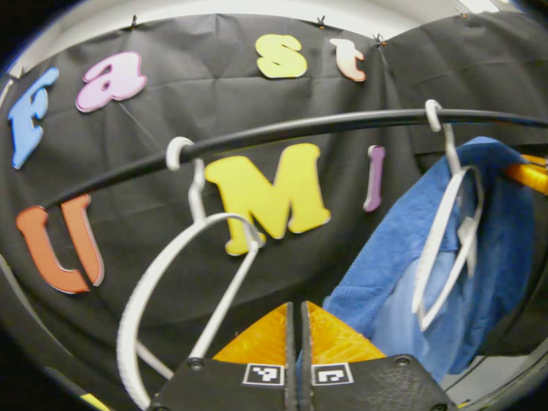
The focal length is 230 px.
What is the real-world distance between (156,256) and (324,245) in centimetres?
48.7

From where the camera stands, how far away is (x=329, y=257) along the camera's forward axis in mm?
669

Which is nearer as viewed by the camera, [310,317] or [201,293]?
[310,317]

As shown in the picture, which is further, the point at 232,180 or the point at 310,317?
the point at 232,180

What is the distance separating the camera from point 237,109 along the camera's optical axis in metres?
0.56

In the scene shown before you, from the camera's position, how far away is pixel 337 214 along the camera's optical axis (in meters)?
0.68

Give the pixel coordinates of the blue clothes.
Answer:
(412, 266)

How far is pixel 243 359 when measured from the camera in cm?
6.5

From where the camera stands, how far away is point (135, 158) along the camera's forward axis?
0.47 metres

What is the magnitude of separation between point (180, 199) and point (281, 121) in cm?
37.2

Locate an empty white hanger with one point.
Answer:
(181, 280)

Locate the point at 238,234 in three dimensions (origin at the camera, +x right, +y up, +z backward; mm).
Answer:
(-93, -86, -569)

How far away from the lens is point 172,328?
1.623 feet

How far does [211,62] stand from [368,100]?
599mm

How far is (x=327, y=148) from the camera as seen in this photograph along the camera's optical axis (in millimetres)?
670

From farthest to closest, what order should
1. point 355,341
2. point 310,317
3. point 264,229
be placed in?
point 264,229 > point 310,317 > point 355,341

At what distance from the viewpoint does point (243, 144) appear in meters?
0.17

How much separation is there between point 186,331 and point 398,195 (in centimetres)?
90.8

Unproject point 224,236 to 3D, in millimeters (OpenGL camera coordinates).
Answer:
(-128, -91, -559)
